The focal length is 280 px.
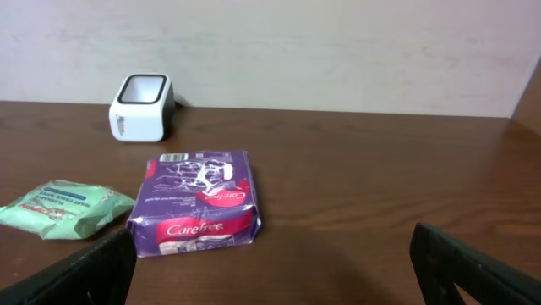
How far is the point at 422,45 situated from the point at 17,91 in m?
0.85

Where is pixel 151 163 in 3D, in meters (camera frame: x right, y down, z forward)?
(-0.135, 0.015, 0.318)

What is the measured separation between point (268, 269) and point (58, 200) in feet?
0.79

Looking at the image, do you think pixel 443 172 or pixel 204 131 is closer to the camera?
pixel 443 172

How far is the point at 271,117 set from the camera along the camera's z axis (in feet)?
1.88

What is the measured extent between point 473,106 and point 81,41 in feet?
2.73

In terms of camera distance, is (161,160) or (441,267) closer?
(441,267)

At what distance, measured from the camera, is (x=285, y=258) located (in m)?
0.28

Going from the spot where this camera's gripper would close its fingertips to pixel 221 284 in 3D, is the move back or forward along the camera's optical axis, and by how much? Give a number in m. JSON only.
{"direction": "forward", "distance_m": 0.160}

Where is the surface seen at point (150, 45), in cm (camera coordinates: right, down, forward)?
(-23.1, -20.9, 53.8)

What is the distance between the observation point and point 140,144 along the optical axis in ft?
1.53

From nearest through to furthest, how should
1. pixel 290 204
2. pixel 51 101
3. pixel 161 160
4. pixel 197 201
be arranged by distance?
1. pixel 197 201
2. pixel 161 160
3. pixel 290 204
4. pixel 51 101

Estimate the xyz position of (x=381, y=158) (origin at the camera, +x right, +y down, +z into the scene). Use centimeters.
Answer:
(18.8, 1.1, 45.2)

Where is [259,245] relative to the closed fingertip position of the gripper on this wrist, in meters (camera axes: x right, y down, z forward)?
(-0.009, 0.066, 0.200)

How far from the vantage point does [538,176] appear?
0.42 meters

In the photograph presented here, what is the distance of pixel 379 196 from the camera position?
369mm

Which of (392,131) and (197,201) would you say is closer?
(197,201)

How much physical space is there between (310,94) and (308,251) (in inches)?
14.93

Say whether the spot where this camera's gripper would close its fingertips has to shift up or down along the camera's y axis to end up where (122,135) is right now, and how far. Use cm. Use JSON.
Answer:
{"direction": "up", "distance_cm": 6.1}

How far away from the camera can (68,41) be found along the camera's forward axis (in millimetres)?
536

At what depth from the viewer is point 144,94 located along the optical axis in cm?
47.4

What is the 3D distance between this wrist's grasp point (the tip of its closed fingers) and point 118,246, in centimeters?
4.8

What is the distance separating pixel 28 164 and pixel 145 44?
290 millimetres

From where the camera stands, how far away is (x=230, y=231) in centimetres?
27.5

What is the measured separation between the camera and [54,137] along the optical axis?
1.562 feet

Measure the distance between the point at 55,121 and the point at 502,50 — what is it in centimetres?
88.9

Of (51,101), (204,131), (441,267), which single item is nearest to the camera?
(441,267)
